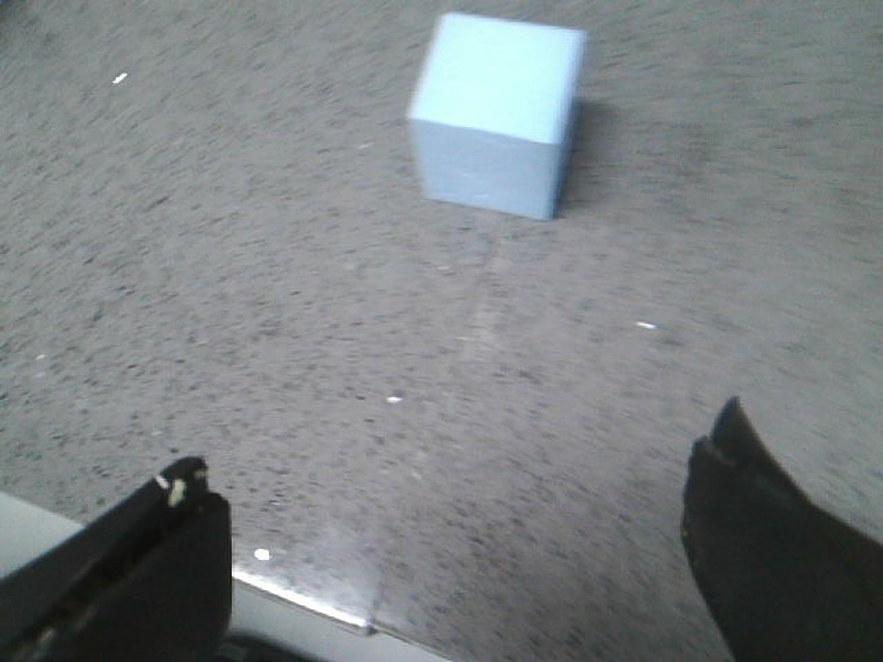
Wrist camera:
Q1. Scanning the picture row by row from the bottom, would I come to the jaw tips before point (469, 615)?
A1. No.

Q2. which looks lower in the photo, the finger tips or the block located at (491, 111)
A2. The finger tips are lower in the photo.

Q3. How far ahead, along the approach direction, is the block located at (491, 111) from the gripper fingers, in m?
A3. 0.186 m or so.

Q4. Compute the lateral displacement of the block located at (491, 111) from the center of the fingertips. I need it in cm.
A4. That's 1.8 cm right.

